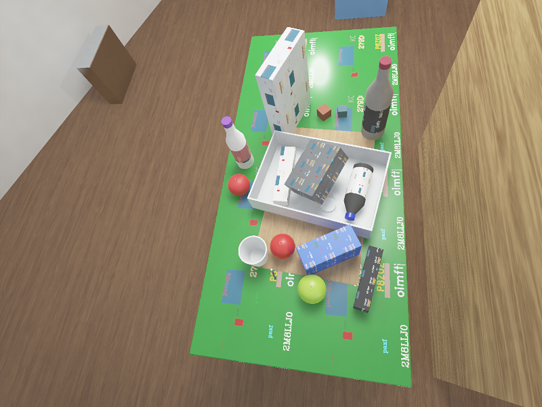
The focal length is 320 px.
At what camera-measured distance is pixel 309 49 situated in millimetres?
1296

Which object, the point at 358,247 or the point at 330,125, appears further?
the point at 330,125

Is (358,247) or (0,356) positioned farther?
(0,356)

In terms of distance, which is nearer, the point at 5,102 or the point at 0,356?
the point at 0,356

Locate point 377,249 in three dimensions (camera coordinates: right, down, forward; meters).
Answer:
(0.294, 0.127, 0.888)

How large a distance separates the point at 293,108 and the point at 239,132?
0.21 metres

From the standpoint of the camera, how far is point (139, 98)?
2584mm

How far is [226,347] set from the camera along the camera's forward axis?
0.90 metres

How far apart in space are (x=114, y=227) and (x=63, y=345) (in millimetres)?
741

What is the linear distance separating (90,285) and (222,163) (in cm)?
113.6

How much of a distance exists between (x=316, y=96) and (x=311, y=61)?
0.18 m

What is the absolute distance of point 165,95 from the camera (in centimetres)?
254.4

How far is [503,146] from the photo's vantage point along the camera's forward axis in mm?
939

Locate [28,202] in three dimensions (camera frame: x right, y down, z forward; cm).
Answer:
(-178.8, -0.7, 235.6)

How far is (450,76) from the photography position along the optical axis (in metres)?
1.44

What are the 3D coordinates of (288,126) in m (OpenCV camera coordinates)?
(0.059, -0.261, 1.086)

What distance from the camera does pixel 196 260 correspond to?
6.375ft

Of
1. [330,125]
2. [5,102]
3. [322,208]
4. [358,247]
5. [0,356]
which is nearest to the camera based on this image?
[358,247]

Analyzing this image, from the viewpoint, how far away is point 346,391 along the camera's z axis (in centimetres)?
153.8

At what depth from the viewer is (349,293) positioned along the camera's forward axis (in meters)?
0.90

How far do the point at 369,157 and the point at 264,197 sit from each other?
0.36m

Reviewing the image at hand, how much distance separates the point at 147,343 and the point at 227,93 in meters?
1.78

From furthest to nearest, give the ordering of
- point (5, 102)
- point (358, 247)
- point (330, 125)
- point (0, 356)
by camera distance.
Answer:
1. point (5, 102)
2. point (0, 356)
3. point (330, 125)
4. point (358, 247)
